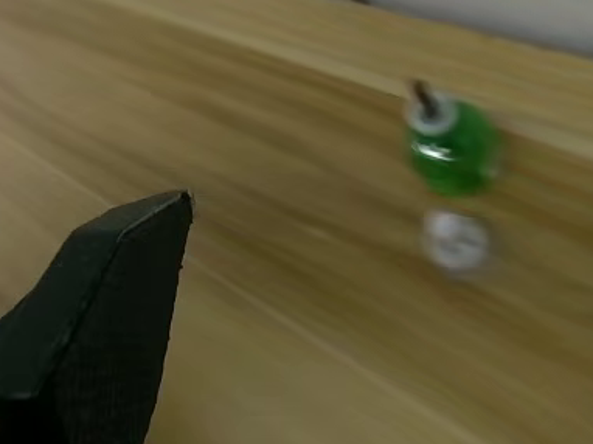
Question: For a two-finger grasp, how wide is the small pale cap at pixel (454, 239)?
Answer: 3.2 centimetres

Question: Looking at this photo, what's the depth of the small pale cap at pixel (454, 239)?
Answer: 29.0 centimetres

